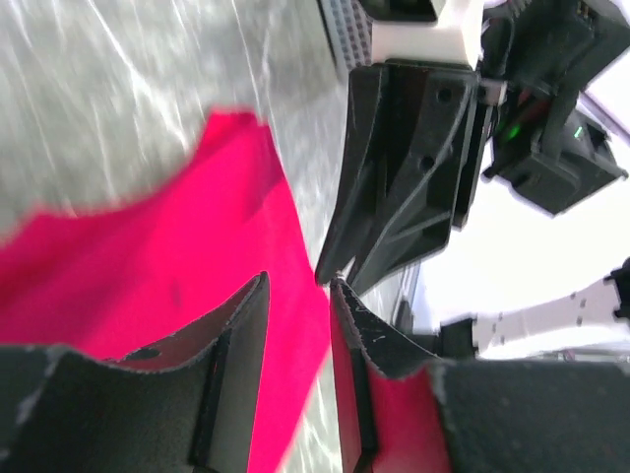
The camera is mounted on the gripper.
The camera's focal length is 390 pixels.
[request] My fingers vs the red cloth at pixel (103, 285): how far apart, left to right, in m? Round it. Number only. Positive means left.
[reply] 0.09
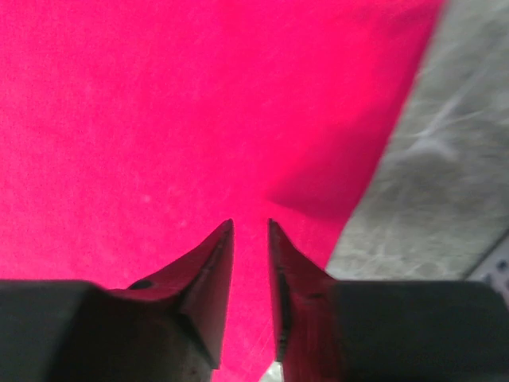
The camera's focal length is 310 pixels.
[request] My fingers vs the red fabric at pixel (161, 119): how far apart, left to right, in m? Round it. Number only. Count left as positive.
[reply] 0.04
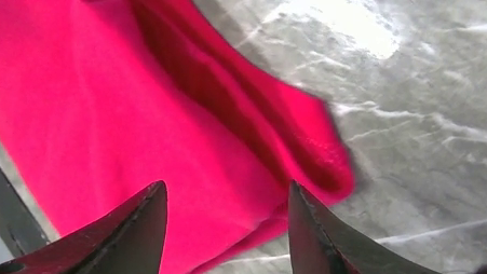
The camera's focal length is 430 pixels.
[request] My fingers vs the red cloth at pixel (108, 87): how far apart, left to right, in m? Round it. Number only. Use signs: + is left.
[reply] 0.06
